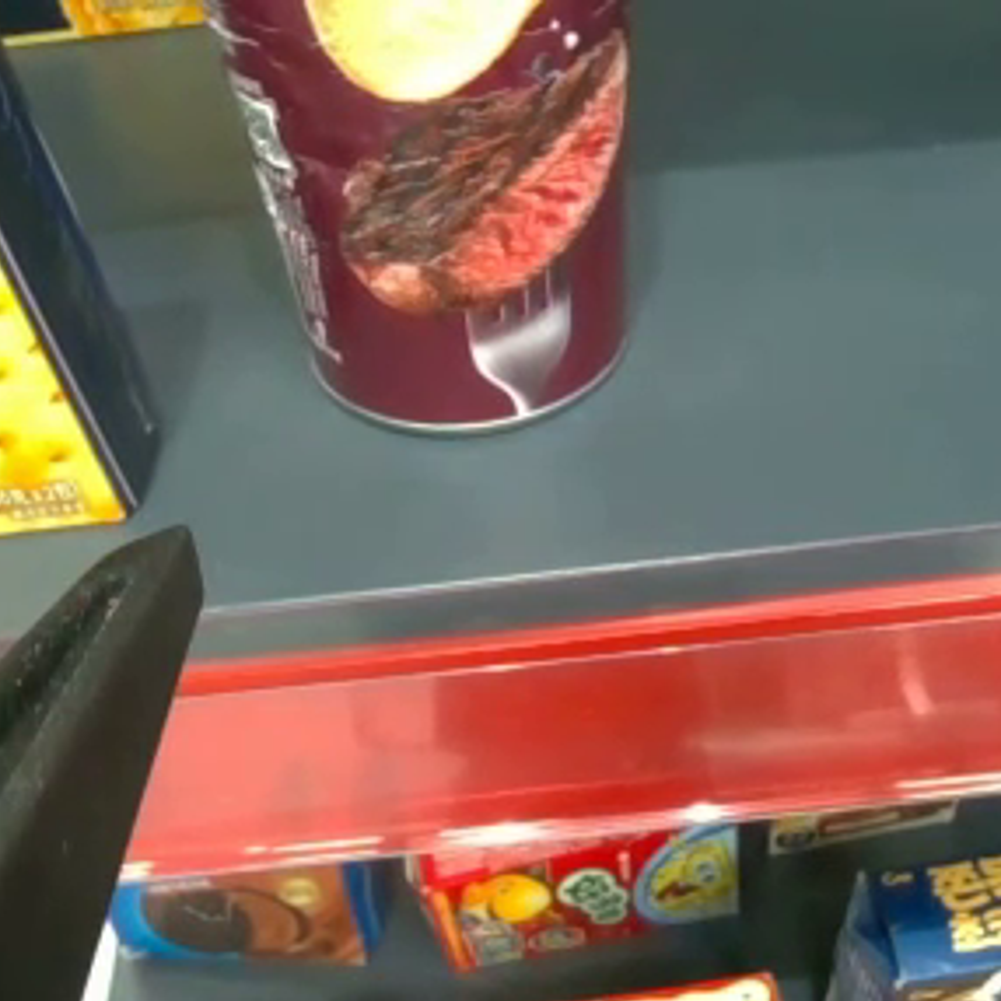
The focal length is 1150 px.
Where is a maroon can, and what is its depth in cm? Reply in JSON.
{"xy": [432, 106], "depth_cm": 17.0}
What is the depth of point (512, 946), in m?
0.526
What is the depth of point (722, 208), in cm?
25.7
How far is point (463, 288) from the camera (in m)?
0.193
